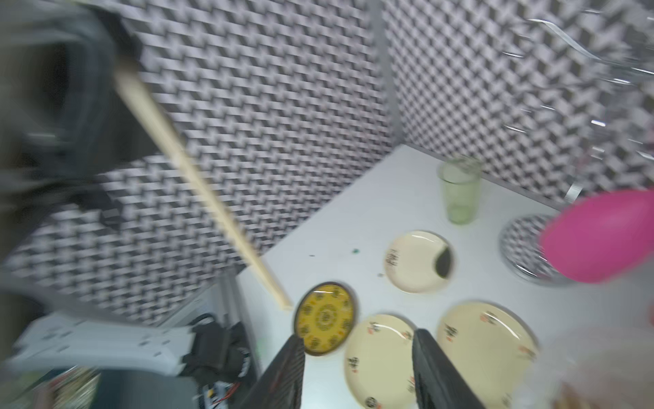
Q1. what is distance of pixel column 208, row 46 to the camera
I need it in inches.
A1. Around 18.4 inches.

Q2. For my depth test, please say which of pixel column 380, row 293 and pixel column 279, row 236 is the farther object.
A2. Pixel column 279, row 236.

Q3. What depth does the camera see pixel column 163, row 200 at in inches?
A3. Around 21.8 inches.

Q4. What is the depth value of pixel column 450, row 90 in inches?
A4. Around 21.5 inches.

